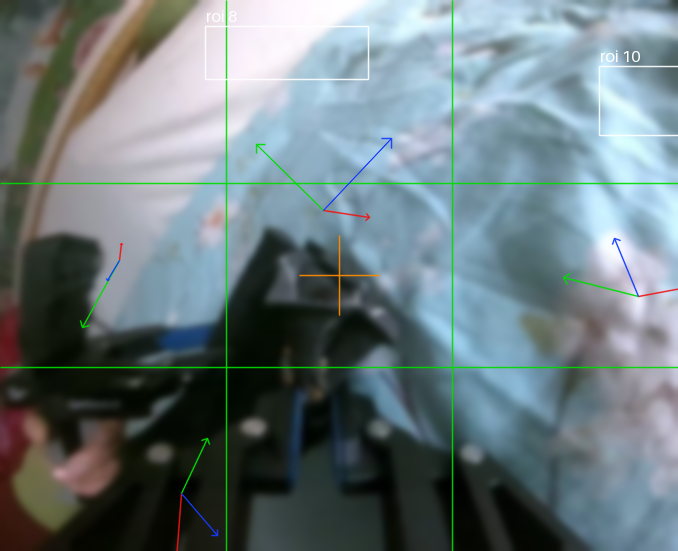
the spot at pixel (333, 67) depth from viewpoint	0.361 m.
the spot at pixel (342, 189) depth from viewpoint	0.200 m.
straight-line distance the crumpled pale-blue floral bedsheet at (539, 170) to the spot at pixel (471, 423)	0.094 m.
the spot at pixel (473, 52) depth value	0.164 m.
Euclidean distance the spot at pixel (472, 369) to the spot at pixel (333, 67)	0.429 m.
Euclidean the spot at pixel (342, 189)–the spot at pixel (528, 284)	0.143 m.
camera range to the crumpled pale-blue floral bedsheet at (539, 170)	0.094 m.
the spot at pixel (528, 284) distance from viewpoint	0.085 m.
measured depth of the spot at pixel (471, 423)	0.079 m.
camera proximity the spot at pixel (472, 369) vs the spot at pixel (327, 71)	The spot at pixel (472, 369).
